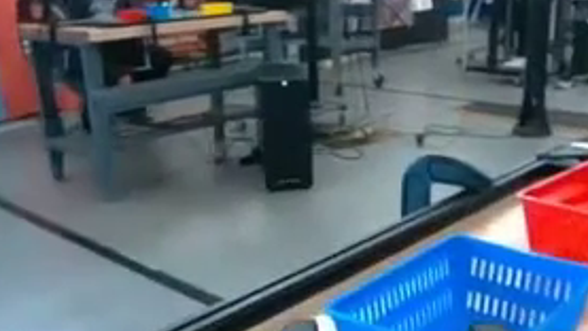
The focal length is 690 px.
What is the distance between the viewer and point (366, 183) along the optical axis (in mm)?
3700

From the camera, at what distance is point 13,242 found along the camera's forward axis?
3087 millimetres

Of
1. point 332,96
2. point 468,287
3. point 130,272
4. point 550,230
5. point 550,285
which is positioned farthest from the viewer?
point 332,96

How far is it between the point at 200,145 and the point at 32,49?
1.20 metres

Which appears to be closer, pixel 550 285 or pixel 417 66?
pixel 550 285

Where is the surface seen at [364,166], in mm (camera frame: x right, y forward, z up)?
(412, 4003, -12)

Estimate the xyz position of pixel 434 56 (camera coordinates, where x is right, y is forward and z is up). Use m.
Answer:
(1.314, 6.473, 1.007)

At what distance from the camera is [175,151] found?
4494mm

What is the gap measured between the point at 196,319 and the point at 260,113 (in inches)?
124.34

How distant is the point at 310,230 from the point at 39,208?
4.686 feet

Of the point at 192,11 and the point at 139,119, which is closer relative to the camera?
the point at 192,11

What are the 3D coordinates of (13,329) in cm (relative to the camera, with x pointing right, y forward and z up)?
(-93.6, 231.5, -55.4)

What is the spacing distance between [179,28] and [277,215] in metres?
1.09

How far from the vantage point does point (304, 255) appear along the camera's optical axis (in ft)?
9.22

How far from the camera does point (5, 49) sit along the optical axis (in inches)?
196.82

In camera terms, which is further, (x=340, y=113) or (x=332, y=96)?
(x=332, y=96)

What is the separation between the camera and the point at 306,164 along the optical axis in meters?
3.66

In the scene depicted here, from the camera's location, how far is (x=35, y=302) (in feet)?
8.22

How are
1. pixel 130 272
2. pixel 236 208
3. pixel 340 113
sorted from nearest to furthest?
pixel 130 272, pixel 236 208, pixel 340 113

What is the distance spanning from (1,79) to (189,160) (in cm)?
169.7

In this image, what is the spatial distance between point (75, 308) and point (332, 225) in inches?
47.03

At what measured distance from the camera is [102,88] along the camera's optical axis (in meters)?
3.52

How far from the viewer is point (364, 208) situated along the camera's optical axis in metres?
3.33
